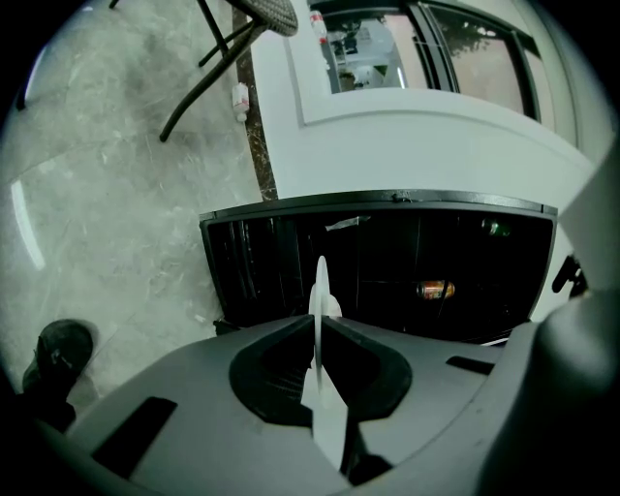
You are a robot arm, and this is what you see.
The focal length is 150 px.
the orange can at 435,288 camera range ... 0.374m
extra depth of pixel 210,162 over pixel 383,190 ... 0.189m
pixel 237,183 depth estimate ... 0.547m
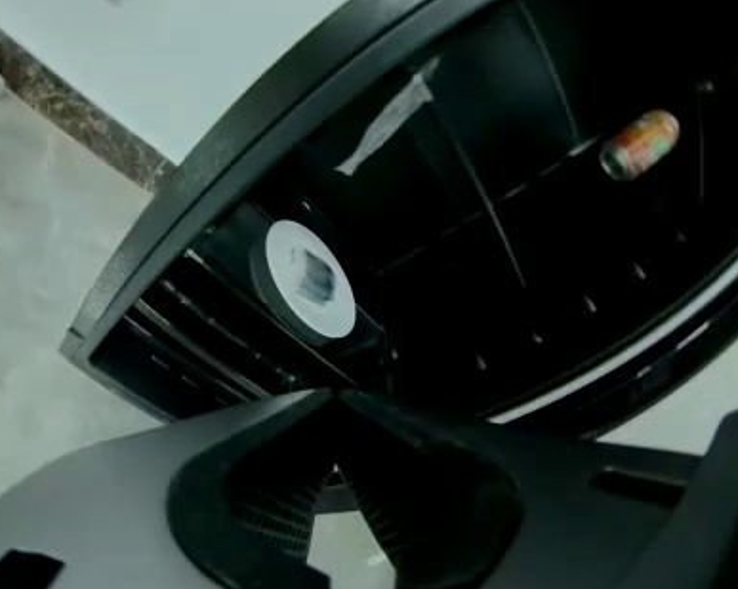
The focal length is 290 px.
the plate at 307,275 camera range ... 0.298m
extra depth of pixel 363,195 over pixel 136,372 ... 0.137m
pixel 96,271 depth estimate ... 0.320m
